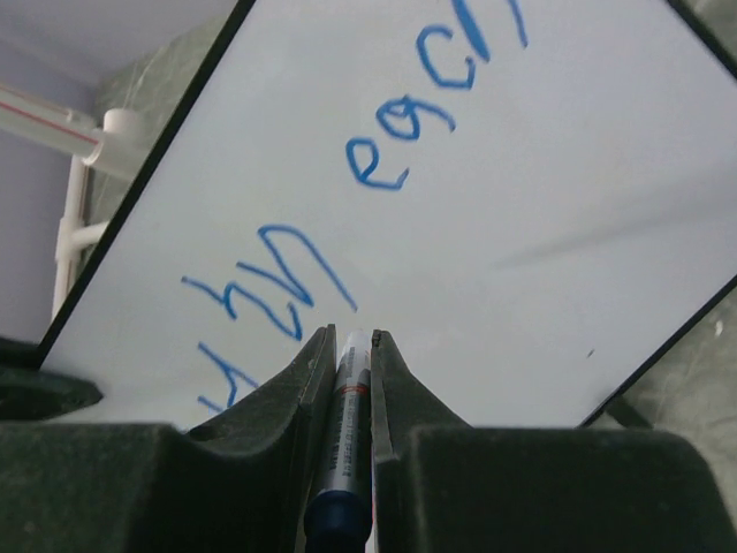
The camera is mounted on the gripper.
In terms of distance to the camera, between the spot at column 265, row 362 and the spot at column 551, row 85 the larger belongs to the spot at column 265, row 362.
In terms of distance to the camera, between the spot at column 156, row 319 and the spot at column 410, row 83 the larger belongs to the spot at column 156, row 319.
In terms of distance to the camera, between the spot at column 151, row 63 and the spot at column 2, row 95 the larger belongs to the spot at column 151, row 63.
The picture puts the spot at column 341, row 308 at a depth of 27.9 cm.
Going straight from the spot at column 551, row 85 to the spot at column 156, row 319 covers 23.3 cm.
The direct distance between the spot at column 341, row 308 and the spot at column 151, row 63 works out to 66.2 cm.
